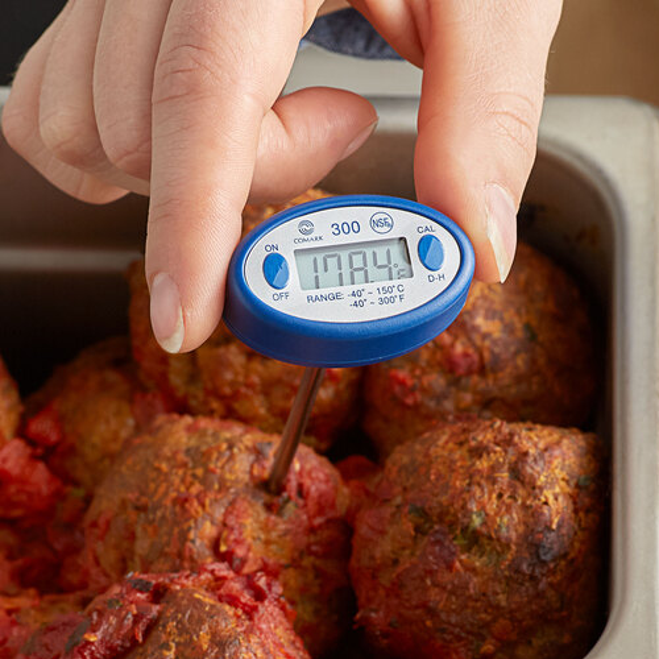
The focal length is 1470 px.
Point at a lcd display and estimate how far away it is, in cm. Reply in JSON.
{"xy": [353, 264], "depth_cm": 25.7}
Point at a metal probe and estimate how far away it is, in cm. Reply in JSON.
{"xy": [294, 429], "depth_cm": 29.2}
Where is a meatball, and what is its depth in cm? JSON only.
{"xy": [190, 641], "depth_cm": 27.5}
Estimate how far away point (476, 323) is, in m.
0.325
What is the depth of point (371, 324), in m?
0.248
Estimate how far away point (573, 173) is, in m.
0.348
